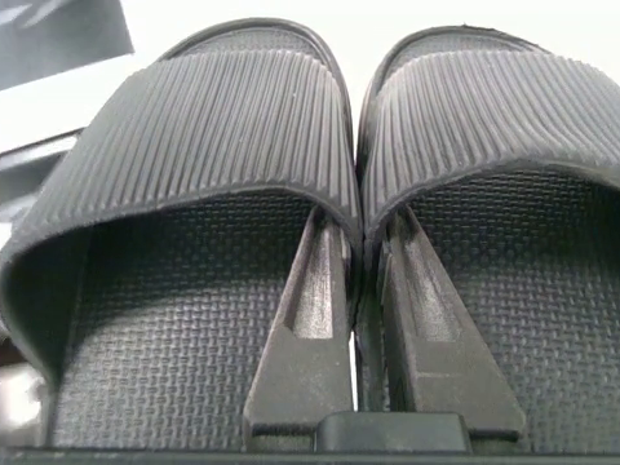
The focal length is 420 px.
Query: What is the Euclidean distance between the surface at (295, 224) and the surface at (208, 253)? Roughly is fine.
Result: 26 mm.
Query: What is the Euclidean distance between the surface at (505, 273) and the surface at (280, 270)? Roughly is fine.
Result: 62 mm.
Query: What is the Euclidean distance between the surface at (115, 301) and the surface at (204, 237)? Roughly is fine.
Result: 29 mm.
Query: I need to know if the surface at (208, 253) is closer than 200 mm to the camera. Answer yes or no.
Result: Yes.
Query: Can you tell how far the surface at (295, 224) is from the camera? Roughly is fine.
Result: 120 mm.
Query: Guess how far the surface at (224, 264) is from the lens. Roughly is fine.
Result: 120 mm.
